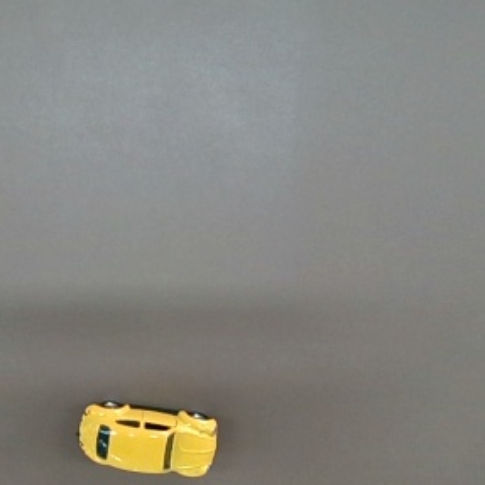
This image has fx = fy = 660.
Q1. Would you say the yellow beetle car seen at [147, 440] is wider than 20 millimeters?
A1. Yep

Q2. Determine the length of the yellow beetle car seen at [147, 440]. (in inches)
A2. 4.2 inches

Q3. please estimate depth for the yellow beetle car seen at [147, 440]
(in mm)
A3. 484 millimeters

